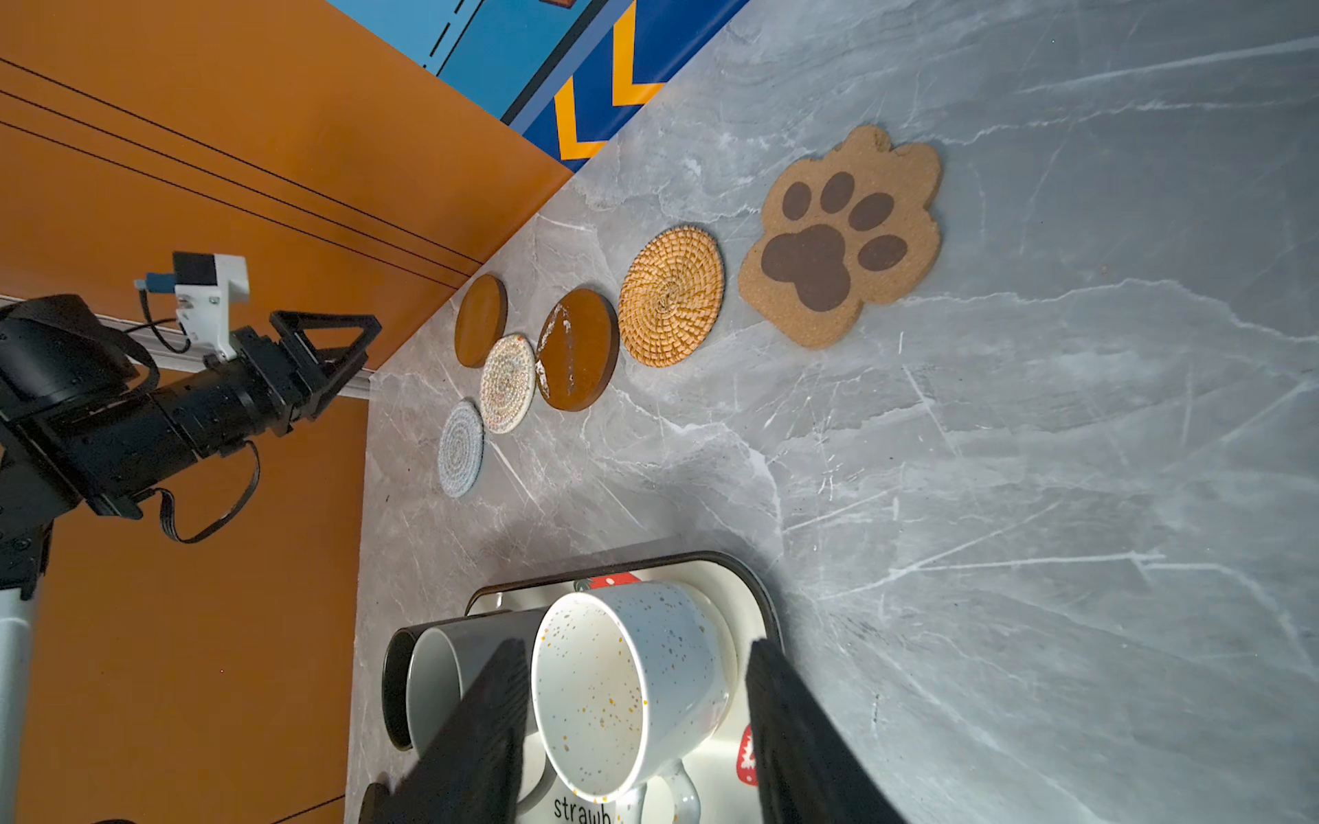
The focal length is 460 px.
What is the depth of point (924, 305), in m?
0.249
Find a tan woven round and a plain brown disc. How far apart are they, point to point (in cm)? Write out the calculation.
Tan woven round: at (670, 299), depth ~ 36.7 cm
Plain brown disc: at (579, 333), depth ~ 42.9 cm
Offset in the image plane ~ 8.3 cm
Depth offset = 42.9 - 36.7 = 6.2 cm
Straight-line distance = sqrt(offset in the image plane**2 + depth offset**2) = sqrt(8.3**2 + 6.2**2) = 10.4 cm
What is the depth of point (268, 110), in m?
0.425
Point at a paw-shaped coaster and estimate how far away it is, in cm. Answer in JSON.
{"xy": [845, 250], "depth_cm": 27.7}
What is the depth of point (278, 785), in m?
0.645
